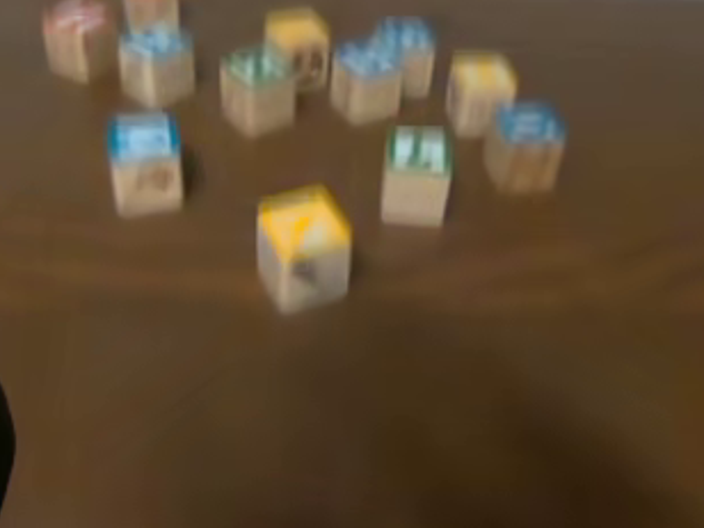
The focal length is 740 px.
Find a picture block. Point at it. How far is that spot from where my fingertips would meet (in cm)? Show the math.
Where the fingertips would meet: pixel (372, 440), depth ≈ 9.5 cm
Picture block: pixel (526, 138), depth ≈ 36.5 cm
Forward = object depth - fingertip depth = 36.5 - 9.5 = 27.0 cm
Right of the fingertips ≈ 7.5 cm
Down from the fingertips ≈ -4.9 cm
Distance = √(forward² + right² + down²) = √(27.0² + 7.5² + (-4.9)²) = 28.4 cm
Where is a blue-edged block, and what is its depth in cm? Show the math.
Pixel: (145, 133)
Edge pixels: (111, 139), (178, 135)
Apparent size = √((178 - 111)² + (139 - 135)²) = 67 px
True size ≈ 2.9 cm
Depth = focal length · true size / apparent size = 740 · 2.9 / 67 = 32.0 cm
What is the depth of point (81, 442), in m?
0.248
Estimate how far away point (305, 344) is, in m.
0.288
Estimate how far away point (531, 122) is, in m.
0.373
